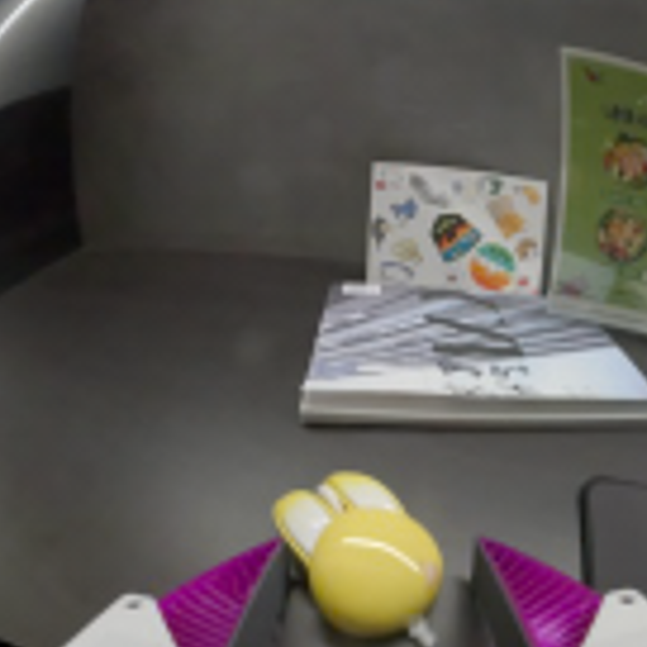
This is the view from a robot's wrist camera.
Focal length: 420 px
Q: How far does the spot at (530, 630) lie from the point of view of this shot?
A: 76 mm
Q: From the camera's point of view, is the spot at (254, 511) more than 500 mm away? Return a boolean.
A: false
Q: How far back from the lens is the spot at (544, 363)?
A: 326 mm
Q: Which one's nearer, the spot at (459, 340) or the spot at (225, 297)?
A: the spot at (459, 340)
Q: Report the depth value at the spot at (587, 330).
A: 382 mm
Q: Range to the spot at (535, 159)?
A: 435 mm
